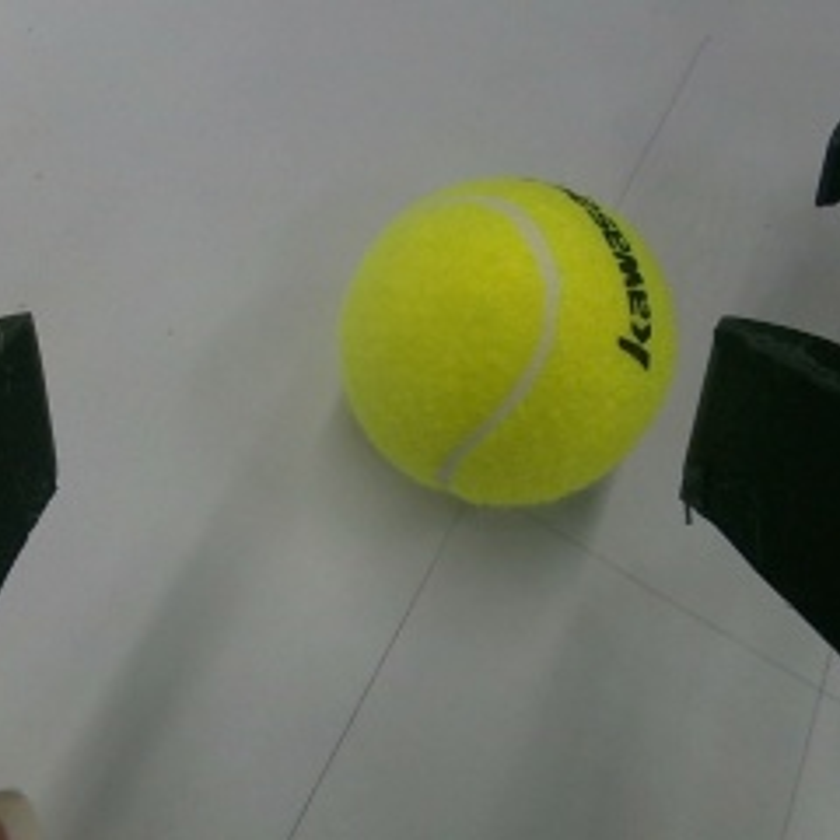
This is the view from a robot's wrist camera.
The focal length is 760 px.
How far is the tennis ball seen at [509, 334] from where the picture was taken (cm)? Tell me briefly.
Answer: 13.0 cm from the camera.
Ignore everything else; how wide is the tennis ball seen at [509, 334] (cm)? Tell me briefly.
Answer: Somewhere near 6.2 cm.
